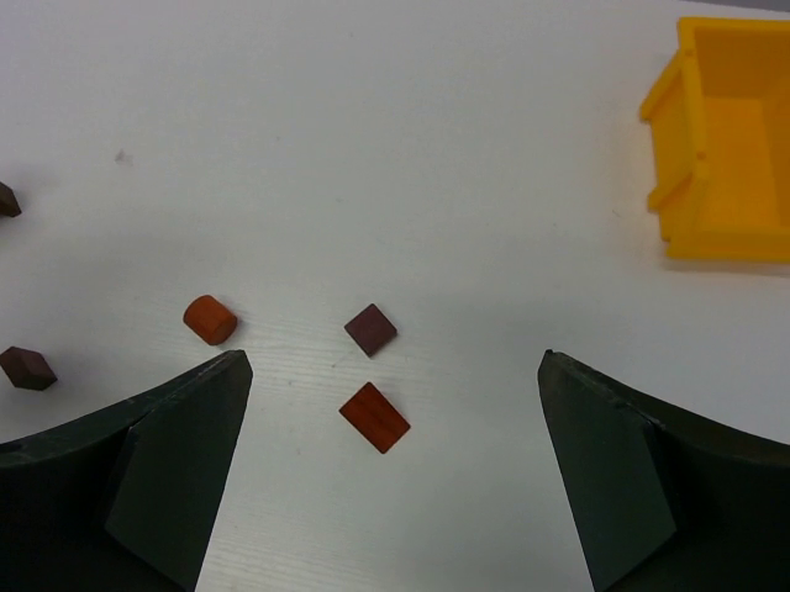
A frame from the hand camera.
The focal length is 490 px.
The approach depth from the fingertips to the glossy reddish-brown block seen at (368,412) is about 7.8 cm.
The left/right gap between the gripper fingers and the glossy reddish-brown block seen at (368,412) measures 1.6 cm left.
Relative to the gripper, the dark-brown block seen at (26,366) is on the left.
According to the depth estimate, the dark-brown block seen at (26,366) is 35.4 cm from the camera.
